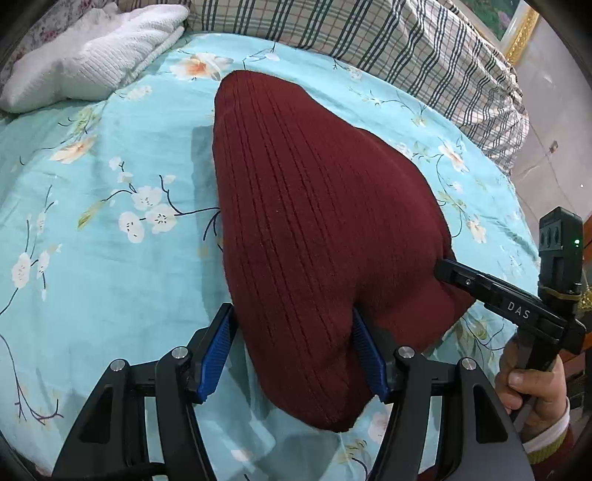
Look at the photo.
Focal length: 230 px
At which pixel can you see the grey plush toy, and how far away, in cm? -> I'd need a view that shows the grey plush toy, and this one doesn't.
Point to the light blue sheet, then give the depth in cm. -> x=110, y=236, 11.9 cm
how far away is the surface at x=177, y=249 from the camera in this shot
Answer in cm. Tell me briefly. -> The depth is 13.6 cm.
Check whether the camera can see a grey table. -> no
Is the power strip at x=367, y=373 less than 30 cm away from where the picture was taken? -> No power strip in view, so I can't say.
